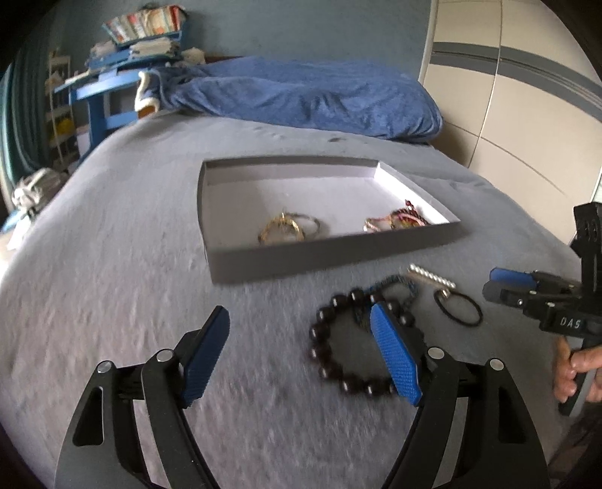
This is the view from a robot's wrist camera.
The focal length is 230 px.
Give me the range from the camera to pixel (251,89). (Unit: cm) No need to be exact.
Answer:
It's about 78 centimetres away.
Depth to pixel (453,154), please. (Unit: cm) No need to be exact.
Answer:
The camera is 134 centimetres from pixel (453,154).
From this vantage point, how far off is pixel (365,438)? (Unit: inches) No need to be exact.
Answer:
I'd estimate 4 inches.
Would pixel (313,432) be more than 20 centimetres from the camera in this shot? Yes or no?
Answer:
No
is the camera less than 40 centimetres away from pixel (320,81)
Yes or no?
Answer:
No
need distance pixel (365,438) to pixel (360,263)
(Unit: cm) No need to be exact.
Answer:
Best guess: 15 centimetres.
